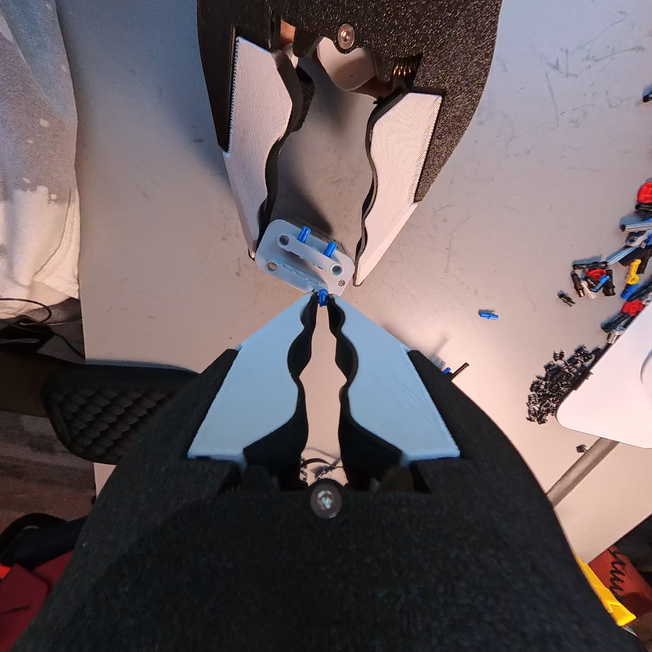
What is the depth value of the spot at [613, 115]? 19.5 centimeters
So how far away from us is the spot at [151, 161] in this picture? 20.3 centimeters
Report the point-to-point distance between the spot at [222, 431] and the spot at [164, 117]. 22.9 centimeters
